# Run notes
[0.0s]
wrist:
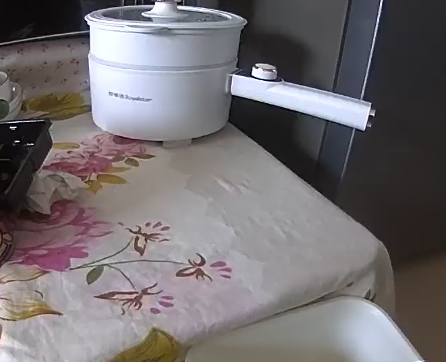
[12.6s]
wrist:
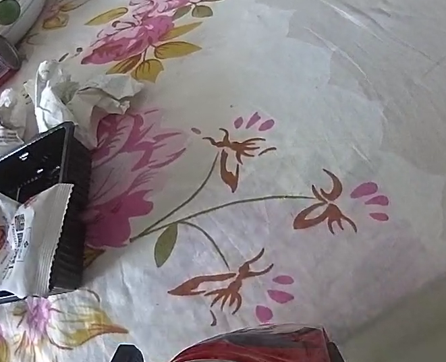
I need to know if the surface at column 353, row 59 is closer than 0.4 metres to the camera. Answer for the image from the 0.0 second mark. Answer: no
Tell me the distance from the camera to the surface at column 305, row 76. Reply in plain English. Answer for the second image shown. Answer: Estimated at 0.265 metres.
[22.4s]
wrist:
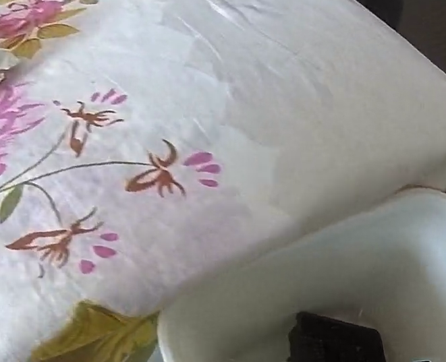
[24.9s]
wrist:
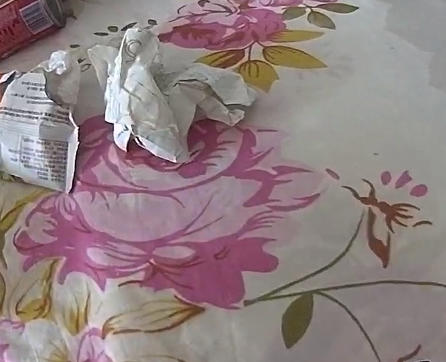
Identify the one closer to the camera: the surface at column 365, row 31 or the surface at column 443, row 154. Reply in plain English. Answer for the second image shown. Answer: The closer one is the surface at column 443, row 154.
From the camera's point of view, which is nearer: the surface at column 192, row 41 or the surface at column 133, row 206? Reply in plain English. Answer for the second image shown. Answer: The closer one is the surface at column 133, row 206.
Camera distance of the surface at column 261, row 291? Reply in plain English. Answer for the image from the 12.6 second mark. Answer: I'd estimate 0.200 metres.
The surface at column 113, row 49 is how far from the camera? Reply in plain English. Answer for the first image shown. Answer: That's 0.519 metres.
